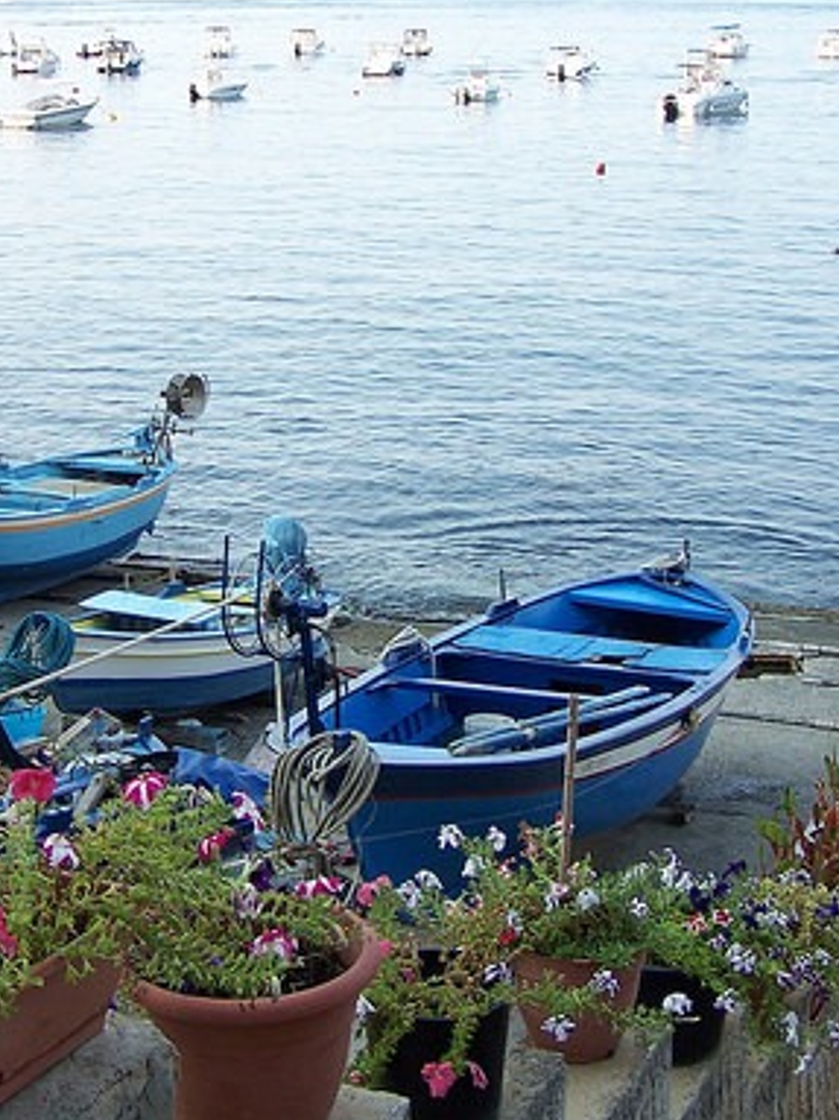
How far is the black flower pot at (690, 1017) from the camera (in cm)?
612.1
